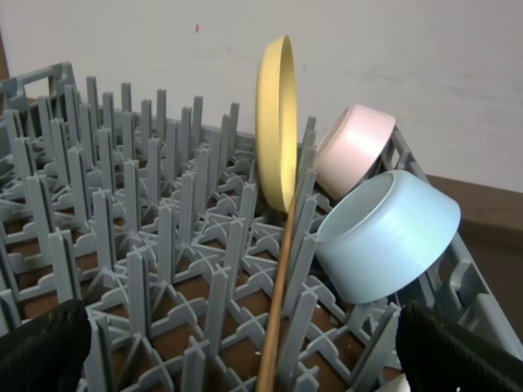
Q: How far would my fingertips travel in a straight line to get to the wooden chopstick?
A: 15.3 cm
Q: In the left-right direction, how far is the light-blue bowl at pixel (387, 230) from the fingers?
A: right: 10.1 cm
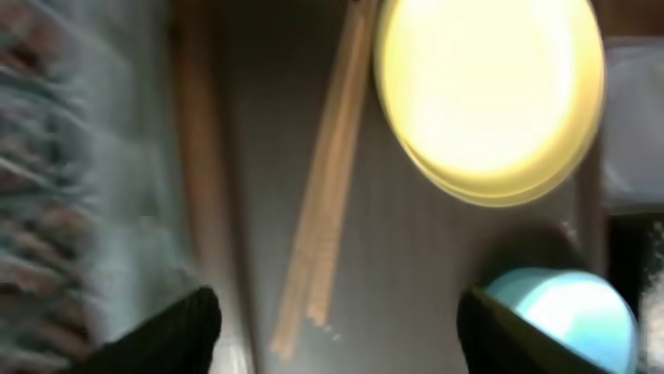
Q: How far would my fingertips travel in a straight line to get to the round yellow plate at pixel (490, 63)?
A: 24.0 cm
